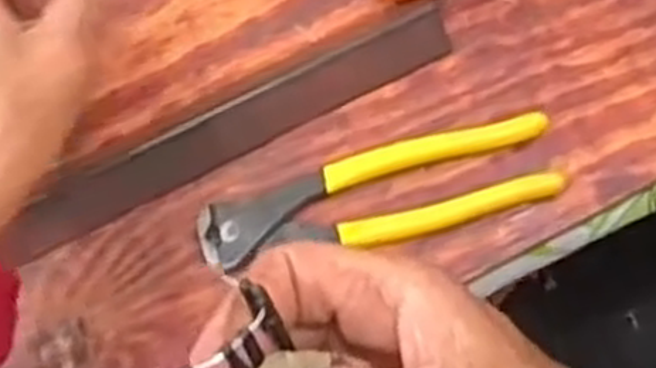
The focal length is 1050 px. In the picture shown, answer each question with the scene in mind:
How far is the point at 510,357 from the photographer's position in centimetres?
31.3

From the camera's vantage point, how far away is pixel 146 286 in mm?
502

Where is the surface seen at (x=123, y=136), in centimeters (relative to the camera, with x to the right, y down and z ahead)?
(-9.7, -2.3, 51.7)

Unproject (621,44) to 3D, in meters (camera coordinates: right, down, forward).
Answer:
(0.145, -0.069, 0.504)

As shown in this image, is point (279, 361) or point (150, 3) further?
point (150, 3)

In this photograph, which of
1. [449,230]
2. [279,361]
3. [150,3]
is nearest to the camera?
[279,361]

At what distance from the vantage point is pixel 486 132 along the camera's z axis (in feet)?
1.618

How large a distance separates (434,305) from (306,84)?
0.725 ft

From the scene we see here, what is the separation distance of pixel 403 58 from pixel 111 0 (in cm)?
15.0

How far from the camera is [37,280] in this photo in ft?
1.637

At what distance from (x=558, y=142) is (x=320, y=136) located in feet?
0.377

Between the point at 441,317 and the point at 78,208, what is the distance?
24.2 cm

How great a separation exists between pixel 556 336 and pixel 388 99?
722mm

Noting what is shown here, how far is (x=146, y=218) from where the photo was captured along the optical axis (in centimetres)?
50.8

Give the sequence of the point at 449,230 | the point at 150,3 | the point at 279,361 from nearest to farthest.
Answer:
1. the point at 279,361
2. the point at 449,230
3. the point at 150,3

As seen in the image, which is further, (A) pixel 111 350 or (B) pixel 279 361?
(A) pixel 111 350

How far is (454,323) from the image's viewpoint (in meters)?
0.317

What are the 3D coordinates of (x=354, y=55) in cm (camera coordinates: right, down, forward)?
(1.3, -6.3, 51.7)

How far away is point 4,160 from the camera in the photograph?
391 millimetres

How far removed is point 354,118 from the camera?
0.513 m

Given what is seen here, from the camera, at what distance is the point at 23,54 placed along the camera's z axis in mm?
402

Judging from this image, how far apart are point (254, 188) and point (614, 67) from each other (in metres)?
0.184
